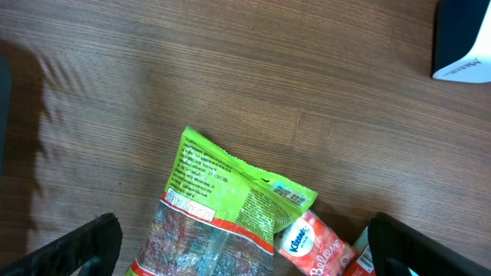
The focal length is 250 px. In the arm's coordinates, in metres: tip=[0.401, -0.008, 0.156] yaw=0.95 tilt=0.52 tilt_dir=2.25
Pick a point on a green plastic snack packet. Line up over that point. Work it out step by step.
Green plastic snack packet: pixel (231, 203)
Spot straight below the gripper: (223, 182)
Error right in the picture ≈ 0.007 m
Error up in the picture ≈ -0.020 m
Picture right, in the arm's axes = (cos(yaw), sin(yaw)) = (cos(0.95), sin(0.95)) = (0.582, 0.813)
Picture up, in the arm's axes = (-sin(yaw), cos(yaw)) = (-0.813, 0.582)
Move = error right · picture right + error up · picture up = 0.007 · (0.582, 0.813) + (-0.020) · (-0.813, 0.582) = (0.020, -0.006) m
Goal = tip + move = (0.401, -0.008) + (0.020, -0.006) = (0.421, -0.014) m
Length of the move = √(0.020² + (-0.006)²) = 0.021 m
Lined up before moving (within 0.02 m)? 0.021 ≥ 0.02, so no
